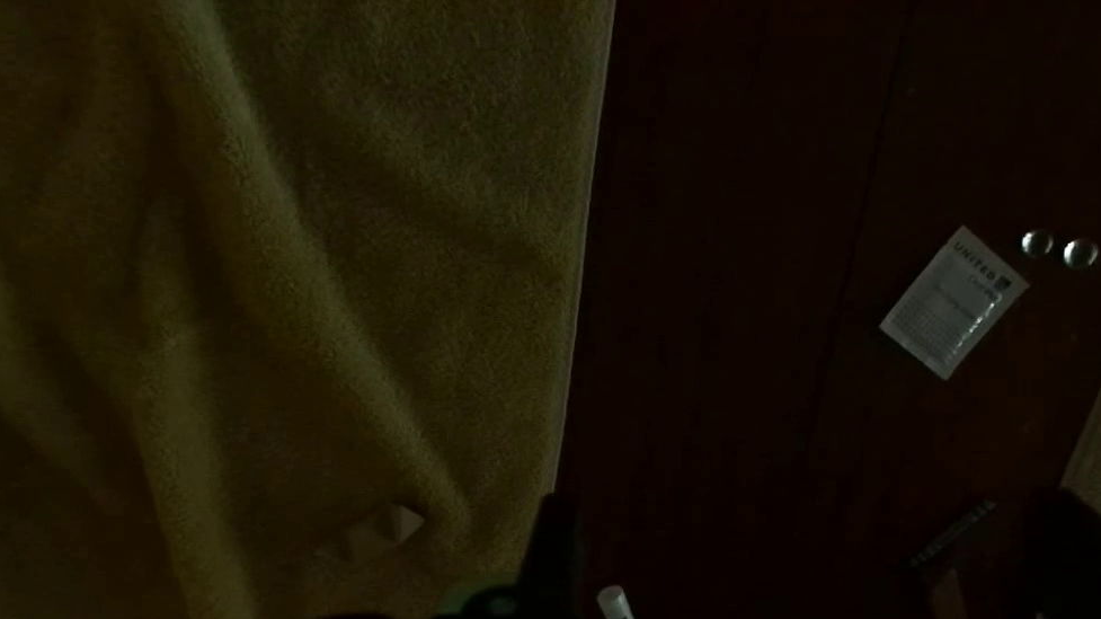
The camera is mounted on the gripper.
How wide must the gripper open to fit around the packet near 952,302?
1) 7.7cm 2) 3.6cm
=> 1)
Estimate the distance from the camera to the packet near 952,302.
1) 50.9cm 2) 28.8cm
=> 1)
